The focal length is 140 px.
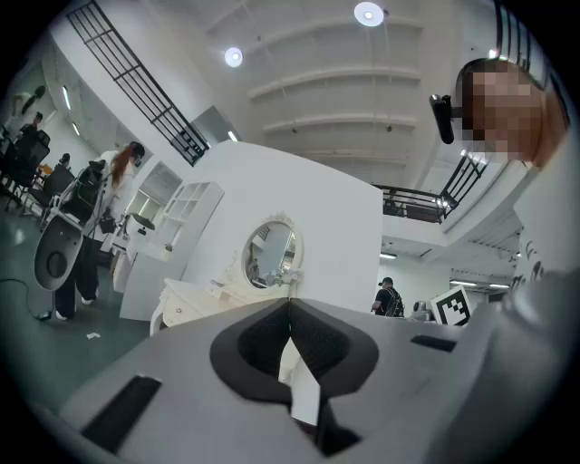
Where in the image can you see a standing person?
[95,227]

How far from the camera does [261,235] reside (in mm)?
1112

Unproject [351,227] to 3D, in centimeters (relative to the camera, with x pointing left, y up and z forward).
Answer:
(-43.7, 2.6, 90.5)

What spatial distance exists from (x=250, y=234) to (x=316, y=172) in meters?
0.856

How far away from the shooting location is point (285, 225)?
1.059m

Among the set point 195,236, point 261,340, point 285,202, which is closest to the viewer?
point 261,340

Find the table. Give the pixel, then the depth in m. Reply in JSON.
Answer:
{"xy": [196, 304], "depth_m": 0.674}

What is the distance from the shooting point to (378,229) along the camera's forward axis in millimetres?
830

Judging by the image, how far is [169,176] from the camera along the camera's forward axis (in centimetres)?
269.7

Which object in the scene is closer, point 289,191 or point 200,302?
point 200,302

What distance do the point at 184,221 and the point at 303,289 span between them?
150.4cm

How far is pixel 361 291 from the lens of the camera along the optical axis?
0.711 metres

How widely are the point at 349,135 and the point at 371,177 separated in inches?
64.98

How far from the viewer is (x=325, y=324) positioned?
67 millimetres

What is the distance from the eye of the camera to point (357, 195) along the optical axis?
100.3cm

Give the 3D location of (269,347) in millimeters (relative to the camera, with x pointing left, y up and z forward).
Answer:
(13, -81, 79)

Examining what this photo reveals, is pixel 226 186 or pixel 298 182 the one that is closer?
pixel 298 182

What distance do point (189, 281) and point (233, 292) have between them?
28.40 inches

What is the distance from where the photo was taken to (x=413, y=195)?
2468mm
